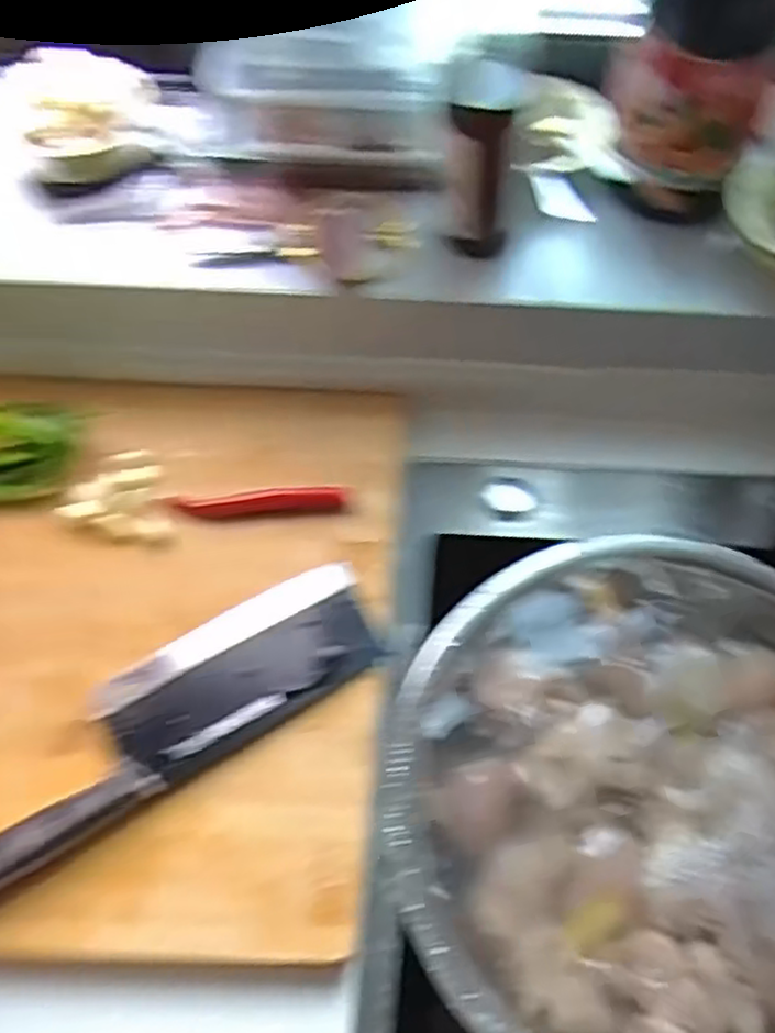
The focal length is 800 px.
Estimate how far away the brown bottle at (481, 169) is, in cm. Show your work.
Opposite edges: (490, 57), (462, 253)
Real size ≈ 13.8 cm
Size in pixels = sqrt((490 - 462)^2 + (253 - 57)^2) = 198 px
Distance = focal length * real size / size in pixels = 800 * 13.8 / 198 = 55.8 cm
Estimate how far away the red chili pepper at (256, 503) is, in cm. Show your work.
Opposite edges: (171, 507), (349, 498)
Real size ≈ 13.2 cm
Size in pixels = sqrt((349 - 171)^2 + (507 - 498)^2) = 178 px
Distance = focal length * real size / size in pixels = 800 * 13.2 / 178 = 59.3 cm
